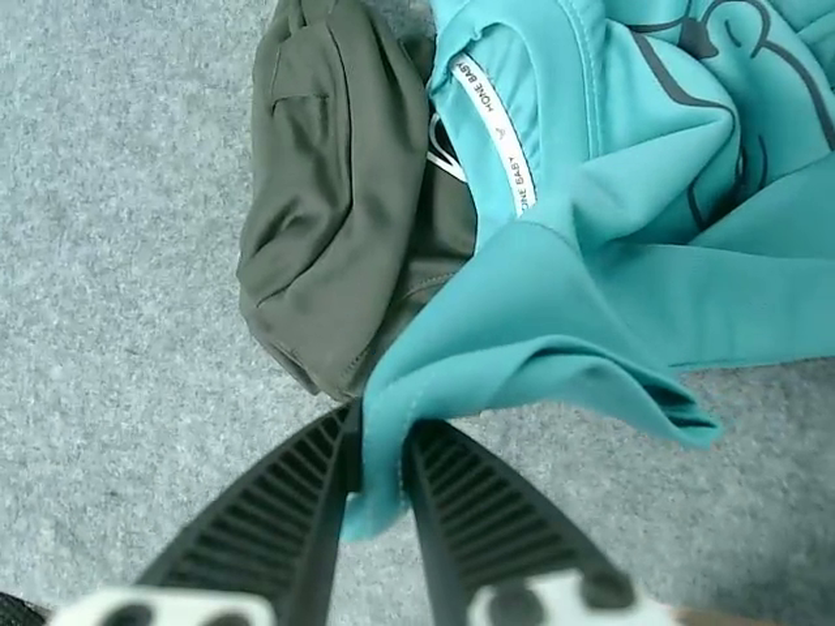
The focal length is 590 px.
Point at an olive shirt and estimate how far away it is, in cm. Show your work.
Position in the image: (339, 210)
Endpoints: (253, 192), (476, 211)
Apparent size = sqrt((476 - 253)^2 + (211 - 192)^2) = 224 px
Real size: about 10.5 cm
Distance from the camera = focal length * real size / apparent size = 590 * 10.5 / 224 = 27.7 cm
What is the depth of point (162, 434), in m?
0.327
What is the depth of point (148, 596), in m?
0.072
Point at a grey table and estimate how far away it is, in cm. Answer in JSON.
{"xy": [118, 326], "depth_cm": 33.8}
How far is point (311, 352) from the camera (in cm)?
26.2
